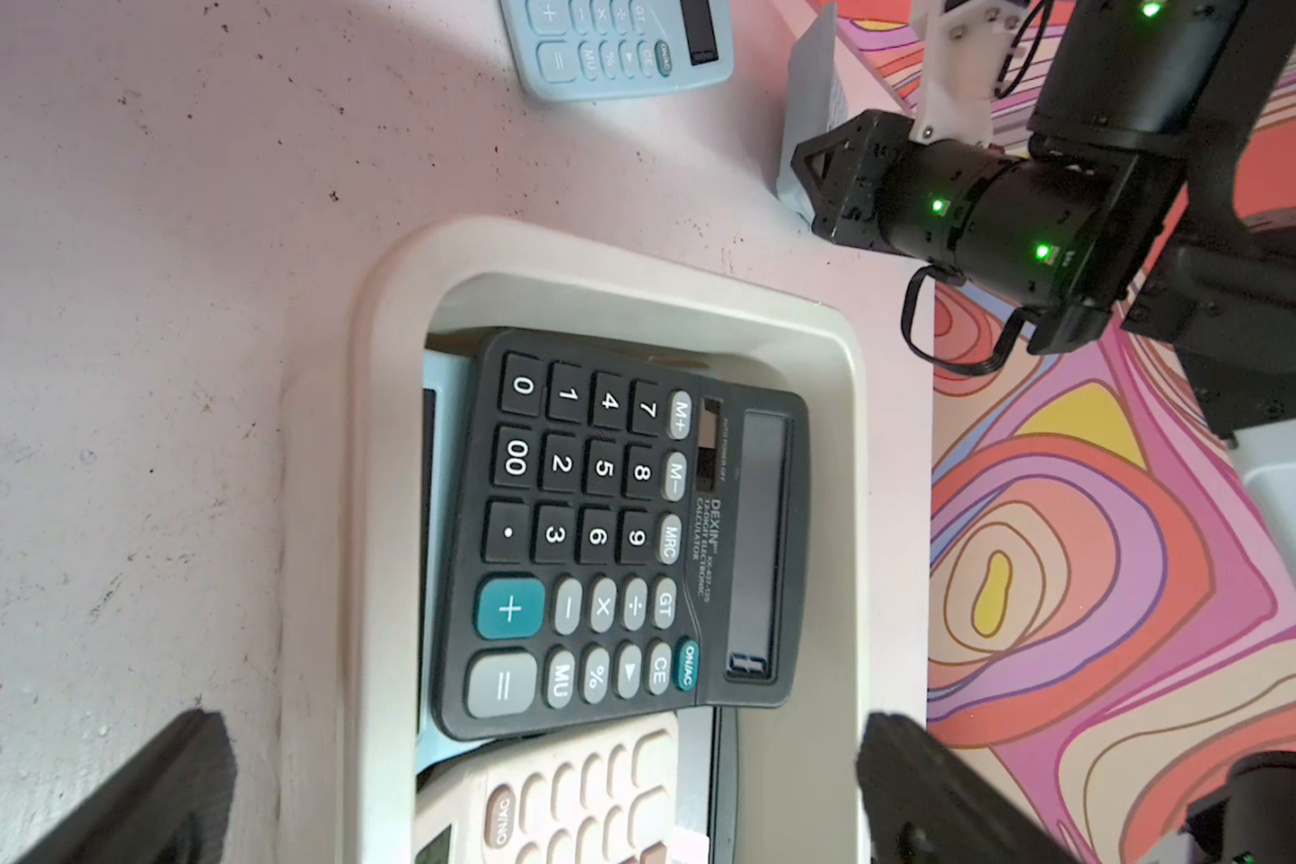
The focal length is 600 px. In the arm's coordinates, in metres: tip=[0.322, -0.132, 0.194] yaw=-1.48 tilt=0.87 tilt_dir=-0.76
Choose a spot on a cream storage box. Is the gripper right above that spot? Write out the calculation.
Cream storage box: pixel (364, 532)
Spot straight below the gripper: (260, 576)
Offset right in the picture ≈ -0.018 m, after correcting for the viewing angle (in raw pixels, the point is right of the landing spot)
Offset up in the picture ≈ 0.030 m
Picture right, in the arm's axes = (cos(yaw), sin(yaw)) = (cos(-1.48), sin(-1.48)) = (0.091, -0.996)
Picture up, in the arm's axes = (-sin(yaw), cos(yaw)) = (0.996, 0.091)
Move = offset right × picture right + offset up × picture up = -0.018 × (0.091, -0.996) + 0.030 × (0.996, 0.091) = (0.028, 0.021) m
New position = tip + move = (0.322, -0.132) + (0.028, 0.021) = (0.350, -0.111) m
Length of the move = √(0.028² + 0.021²) = 0.035 m
Lined up (within 0.02 m)? 0.035 ≥ 0.02, so no
